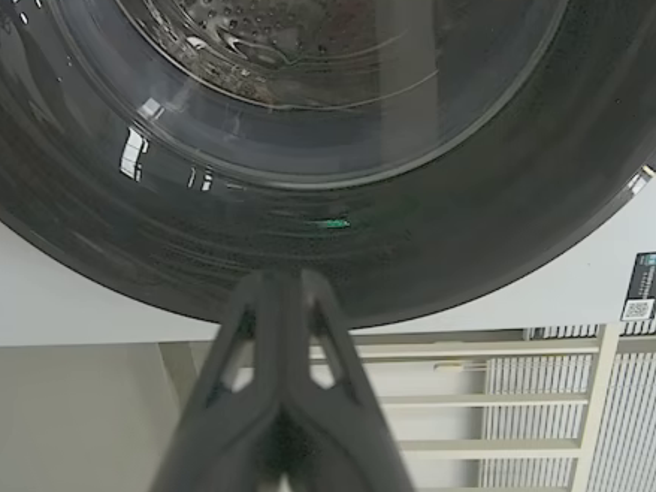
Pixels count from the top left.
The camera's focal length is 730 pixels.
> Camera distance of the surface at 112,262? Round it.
around 47 cm
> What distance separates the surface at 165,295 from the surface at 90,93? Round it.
around 14 cm
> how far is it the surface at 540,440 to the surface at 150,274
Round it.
around 183 cm
